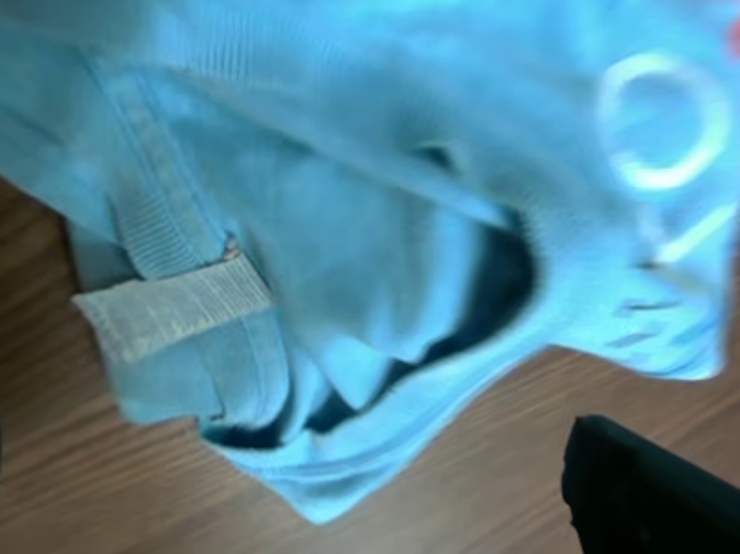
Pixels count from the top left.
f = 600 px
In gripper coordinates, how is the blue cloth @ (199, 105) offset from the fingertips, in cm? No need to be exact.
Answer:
left: 2cm, up: 3cm, forward: 9cm
